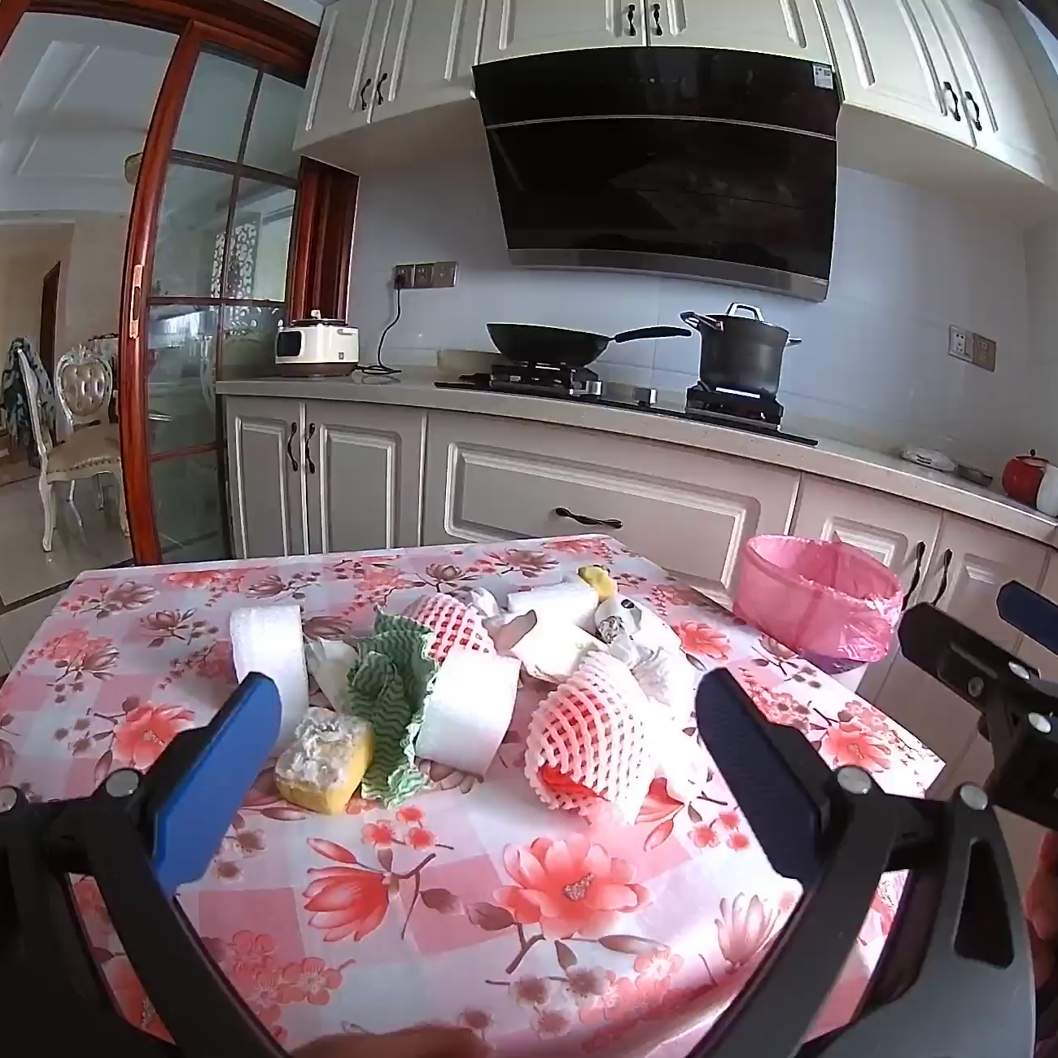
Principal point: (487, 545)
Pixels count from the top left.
**With the camera at the origin and axes x right, y up, z forward, what are the coordinates of the yellow sponge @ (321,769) in millimetres?**
(-101, -141, 268)

**What is the position of the white foam roll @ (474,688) in millimetres, measured from the camera along the axes x right, y up, z forward?**
(-8, -98, 310)

